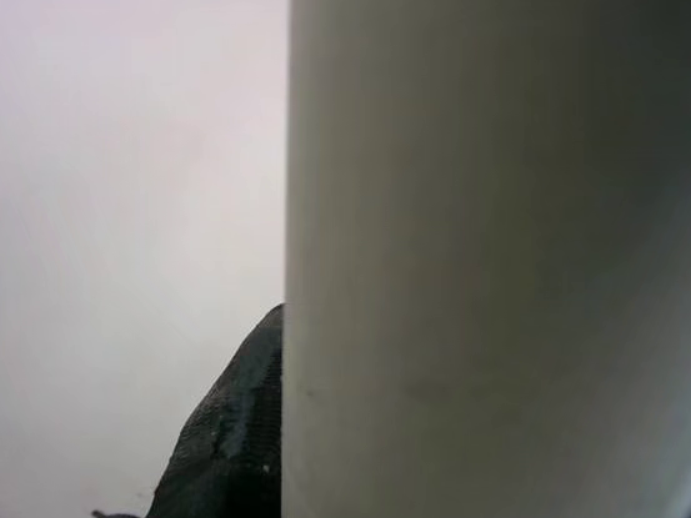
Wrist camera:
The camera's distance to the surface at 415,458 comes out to seven centimetres.
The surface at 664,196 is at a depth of eight centimetres.
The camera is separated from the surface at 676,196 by eight centimetres.
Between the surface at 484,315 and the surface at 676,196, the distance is four centimetres.
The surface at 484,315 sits seven centimetres from the camera.
